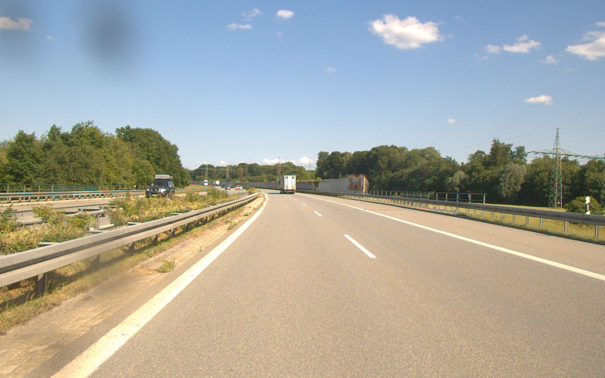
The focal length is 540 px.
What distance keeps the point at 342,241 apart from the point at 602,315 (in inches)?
367

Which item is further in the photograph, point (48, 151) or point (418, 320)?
point (48, 151)

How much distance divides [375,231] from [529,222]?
25.4ft

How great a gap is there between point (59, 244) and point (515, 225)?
1892 centimetres

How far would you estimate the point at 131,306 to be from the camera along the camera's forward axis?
6960 millimetres

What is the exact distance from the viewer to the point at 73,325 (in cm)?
615

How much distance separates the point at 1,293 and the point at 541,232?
17.0m

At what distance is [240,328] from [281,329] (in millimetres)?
453

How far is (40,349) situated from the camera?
5.15 metres

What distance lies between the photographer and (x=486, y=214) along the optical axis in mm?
28377

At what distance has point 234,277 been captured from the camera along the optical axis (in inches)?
364

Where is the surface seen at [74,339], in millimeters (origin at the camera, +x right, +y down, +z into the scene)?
(-2313, 1460, 5460)

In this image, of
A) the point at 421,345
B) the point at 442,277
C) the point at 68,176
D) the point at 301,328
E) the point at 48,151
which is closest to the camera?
the point at 421,345

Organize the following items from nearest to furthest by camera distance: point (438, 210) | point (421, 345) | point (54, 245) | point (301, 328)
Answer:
point (421, 345) → point (301, 328) → point (54, 245) → point (438, 210)

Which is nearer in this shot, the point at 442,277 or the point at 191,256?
the point at 442,277

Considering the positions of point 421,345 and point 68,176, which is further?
point 68,176

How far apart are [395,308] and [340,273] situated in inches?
114

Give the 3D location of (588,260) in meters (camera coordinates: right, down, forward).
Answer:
(6.16, 1.46, 11.53)

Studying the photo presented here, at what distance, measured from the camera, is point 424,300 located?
7.41 meters

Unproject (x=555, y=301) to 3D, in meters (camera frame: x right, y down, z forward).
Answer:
(3.44, 1.47, 7.30)

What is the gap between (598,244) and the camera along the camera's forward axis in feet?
48.1

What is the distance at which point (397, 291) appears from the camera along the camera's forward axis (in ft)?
26.1

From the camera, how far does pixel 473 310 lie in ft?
22.2
